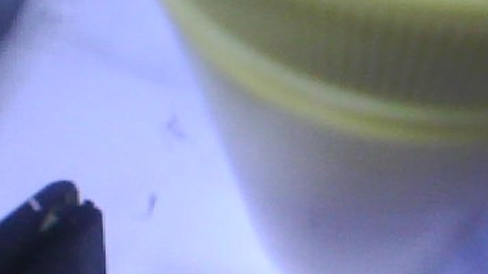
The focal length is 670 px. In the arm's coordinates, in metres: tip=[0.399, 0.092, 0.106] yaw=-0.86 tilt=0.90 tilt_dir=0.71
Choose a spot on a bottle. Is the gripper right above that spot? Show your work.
Bottle: at (417, 2)
Going straight down, the gripper lands at: (320, 225)
Offset right in the picture ≈ 0.010 m
Offset up in the picture ≈ 0.004 m
Picture right, in the arm's axes = (cos(yaw), sin(yaw)) = (cos(-0.86), sin(-0.86)) = (0.652, -0.758)
Picture up, in the arm's axes = (-sin(yaw), cos(yaw)) = (0.758, 0.652)
Move = offset right × picture right + offset up × picture up = 0.010 × (0.652, -0.758) + 0.004 × (0.758, 0.652) = (0.010, -0.005) m
Goal = tip + move = (0.399, 0.092) + (0.010, -0.005) = (0.409, 0.087) m
Distance to move = √(0.010² + (-0.005)²) = 0.011 m
Lined up (within 0.02 m)? 0.011 < 0.02, so yes
